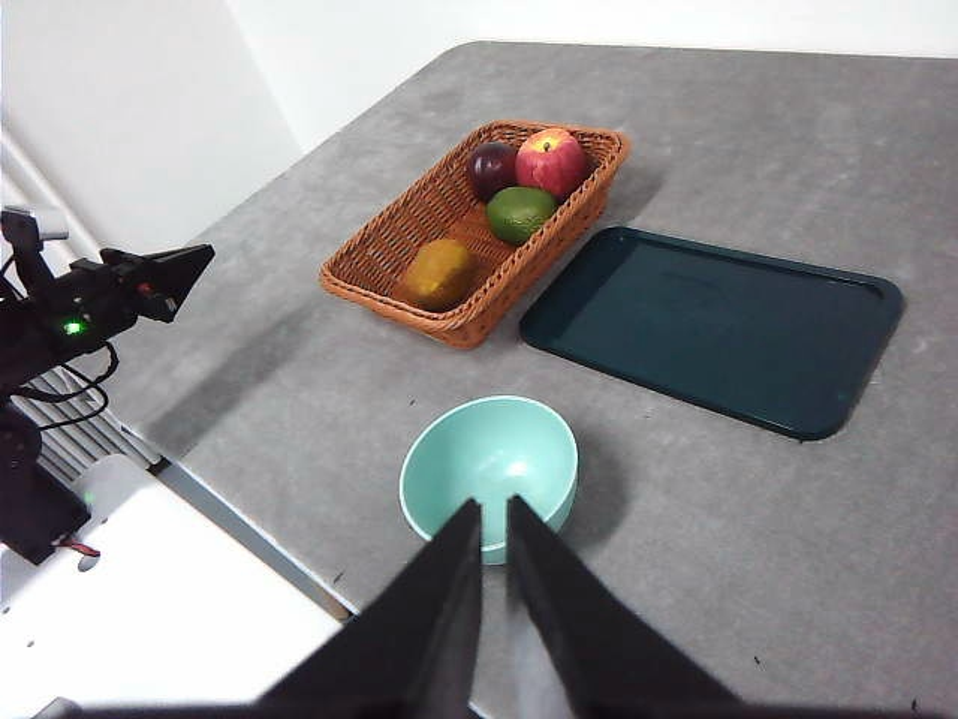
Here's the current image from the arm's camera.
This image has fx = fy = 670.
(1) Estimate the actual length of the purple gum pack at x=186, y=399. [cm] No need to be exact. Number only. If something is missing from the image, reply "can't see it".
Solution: can't see it
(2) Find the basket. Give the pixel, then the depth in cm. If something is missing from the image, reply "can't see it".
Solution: x=472, y=226, 71 centimetres
